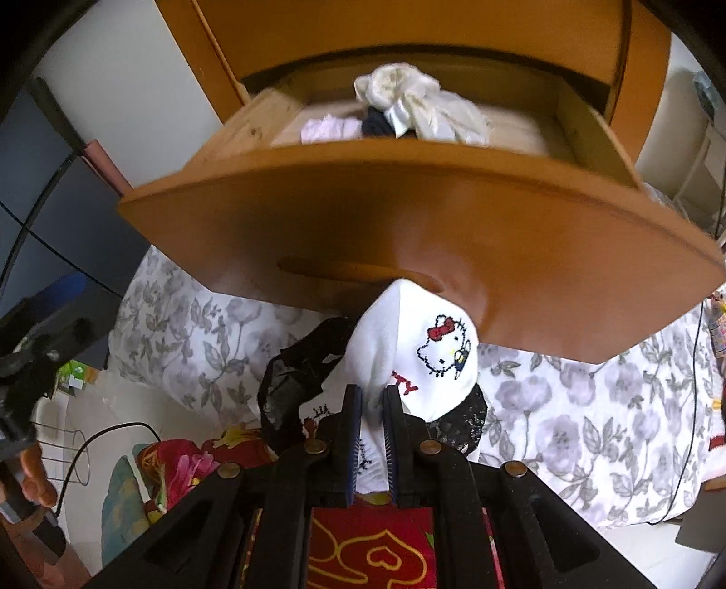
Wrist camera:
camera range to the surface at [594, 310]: 11 centimeters
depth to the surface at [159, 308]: 43 centimeters
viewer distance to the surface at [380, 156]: 8 centimeters
